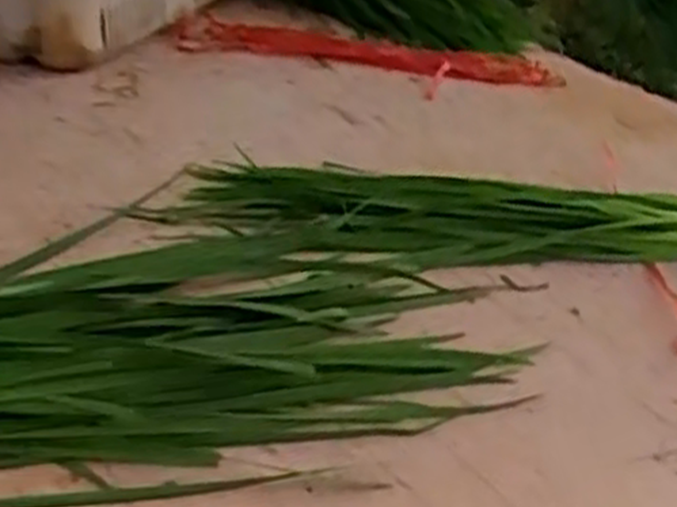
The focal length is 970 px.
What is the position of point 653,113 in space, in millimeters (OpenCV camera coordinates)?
(310, -139, 937)

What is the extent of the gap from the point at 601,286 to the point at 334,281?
0.18 m

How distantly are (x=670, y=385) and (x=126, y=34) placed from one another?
2.277 feet

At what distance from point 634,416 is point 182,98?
0.52 m

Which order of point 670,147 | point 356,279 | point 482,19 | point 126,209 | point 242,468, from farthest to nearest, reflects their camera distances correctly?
point 482,19 → point 670,147 → point 126,209 → point 356,279 → point 242,468

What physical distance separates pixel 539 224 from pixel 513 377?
170 millimetres

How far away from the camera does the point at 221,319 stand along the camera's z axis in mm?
539

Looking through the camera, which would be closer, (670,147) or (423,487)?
(423,487)

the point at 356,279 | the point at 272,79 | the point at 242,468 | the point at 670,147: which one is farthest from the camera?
the point at 272,79

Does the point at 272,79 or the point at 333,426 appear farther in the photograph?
the point at 272,79

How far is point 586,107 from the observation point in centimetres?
95.7

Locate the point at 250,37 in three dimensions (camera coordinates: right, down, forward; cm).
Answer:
(-9.2, -22.7, 103.6)

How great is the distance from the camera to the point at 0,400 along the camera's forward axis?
45.6 centimetres

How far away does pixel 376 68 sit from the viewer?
102.1 centimetres

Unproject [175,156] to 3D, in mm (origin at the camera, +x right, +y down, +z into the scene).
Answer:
(-122, -73, 746)

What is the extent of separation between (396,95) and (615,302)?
0.42 meters

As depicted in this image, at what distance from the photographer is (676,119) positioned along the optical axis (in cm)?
90.4

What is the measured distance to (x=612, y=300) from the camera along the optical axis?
60.7 centimetres

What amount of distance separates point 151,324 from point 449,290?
0.19 m

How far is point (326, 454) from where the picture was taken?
0.47 metres

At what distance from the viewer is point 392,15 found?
1033 millimetres

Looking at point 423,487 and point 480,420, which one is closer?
point 423,487

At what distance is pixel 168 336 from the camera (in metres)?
0.51
